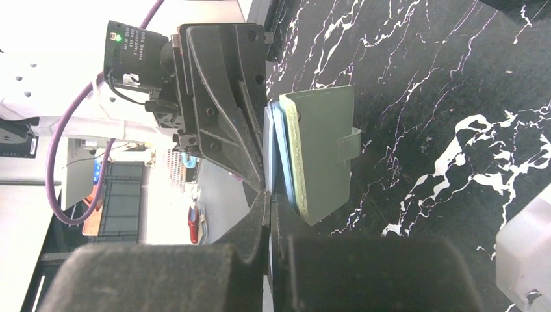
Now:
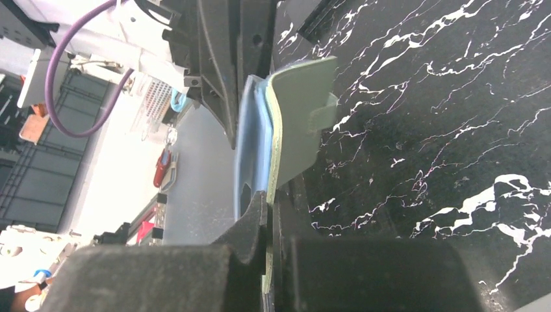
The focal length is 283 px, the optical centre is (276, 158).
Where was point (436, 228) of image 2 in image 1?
[419, 202]
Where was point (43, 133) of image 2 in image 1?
[101, 225]
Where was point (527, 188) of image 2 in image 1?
[488, 126]
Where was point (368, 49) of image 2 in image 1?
[314, 47]
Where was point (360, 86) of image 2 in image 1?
[317, 85]
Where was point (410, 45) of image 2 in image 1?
[344, 28]
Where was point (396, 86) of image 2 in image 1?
[344, 72]
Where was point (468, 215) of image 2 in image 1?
[443, 177]
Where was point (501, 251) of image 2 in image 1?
[486, 206]
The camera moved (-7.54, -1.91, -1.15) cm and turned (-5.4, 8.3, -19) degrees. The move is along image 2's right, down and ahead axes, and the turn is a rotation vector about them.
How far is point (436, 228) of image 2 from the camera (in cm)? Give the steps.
In image 1: (419, 202)
Lens distortion: small
Corrected for the turn = (419, 202) rotated by (5.4, -8.3, 19) degrees = (354, 208)
Parallax in x = 354 − 436 = -82 px
Pixels from centre = 354 − 276 = 78 px
Depth = (focal length × move right − pixels from centre × move ahead) ÷ parallax = (283 × (-7.54) − 78 × (-1.15)) ÷ (-82) = (-2133.82 − (-89.7)) ÷ (-82) = -2044.12 ÷ (-82) = 24.9 cm
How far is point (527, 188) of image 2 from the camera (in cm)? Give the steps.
In image 1: (488, 126)
Lens distortion: small
Corrected for the turn = (488, 126) rotated by (5.4, -8.3, 19) degrees = (434, 162)
Parallax in x = 434 − 527 = -93 px
Pixels from centre = 434 − 276 = 158 px
Depth = (focal length × move right − pixels from centre × move ahead) ÷ parallax = (283 × (-7.54) − 158 × (-1.15)) ÷ (-93) = (-2133.82 − (-181.7)) ÷ (-93) = -1952.12 ÷ (-93) = 21.0 cm
